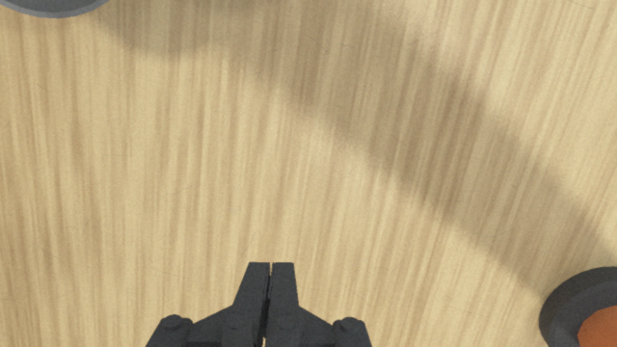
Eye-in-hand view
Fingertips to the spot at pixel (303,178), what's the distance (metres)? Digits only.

0.189

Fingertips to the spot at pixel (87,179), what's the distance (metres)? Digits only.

0.239

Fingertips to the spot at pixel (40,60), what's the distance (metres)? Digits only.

0.246

